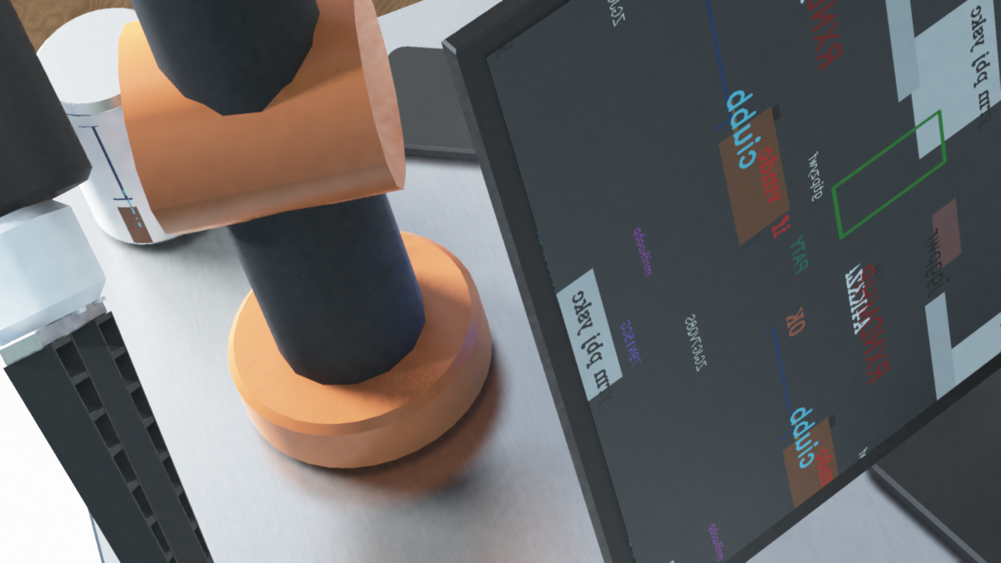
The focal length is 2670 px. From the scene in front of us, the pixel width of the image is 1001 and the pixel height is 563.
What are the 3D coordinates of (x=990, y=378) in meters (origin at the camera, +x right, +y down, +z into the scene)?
(0.227, 0.045, 1.238)

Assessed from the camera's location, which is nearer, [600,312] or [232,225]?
[600,312]

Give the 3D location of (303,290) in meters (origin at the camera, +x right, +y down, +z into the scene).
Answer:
(-0.091, 0.004, 1.226)

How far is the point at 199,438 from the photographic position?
1324mm

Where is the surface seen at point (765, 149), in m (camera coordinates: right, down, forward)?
(0.091, -0.045, 0.920)

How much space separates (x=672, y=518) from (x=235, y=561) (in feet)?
1.052

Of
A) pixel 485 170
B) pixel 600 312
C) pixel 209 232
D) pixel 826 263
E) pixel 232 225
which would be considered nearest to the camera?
pixel 485 170

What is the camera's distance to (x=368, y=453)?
1.279 metres

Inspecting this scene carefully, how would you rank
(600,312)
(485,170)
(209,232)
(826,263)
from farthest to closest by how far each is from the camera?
(209,232)
(826,263)
(600,312)
(485,170)

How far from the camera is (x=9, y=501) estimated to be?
88.20 inches

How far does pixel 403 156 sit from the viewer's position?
1210 millimetres

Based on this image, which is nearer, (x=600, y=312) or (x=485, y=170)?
(x=485, y=170)

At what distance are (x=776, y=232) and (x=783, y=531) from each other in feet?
0.562

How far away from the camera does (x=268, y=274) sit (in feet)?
4.016

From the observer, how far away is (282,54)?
112.3 cm

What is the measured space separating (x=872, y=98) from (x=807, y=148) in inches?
1.19

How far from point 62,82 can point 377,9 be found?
639 millimetres

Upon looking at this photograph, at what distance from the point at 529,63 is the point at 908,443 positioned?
464 millimetres

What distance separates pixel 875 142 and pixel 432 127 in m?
0.488

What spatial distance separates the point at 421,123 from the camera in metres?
1.418

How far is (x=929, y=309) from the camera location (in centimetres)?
104.4

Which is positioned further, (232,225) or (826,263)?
(232,225)

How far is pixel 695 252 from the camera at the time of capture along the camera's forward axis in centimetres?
92.9
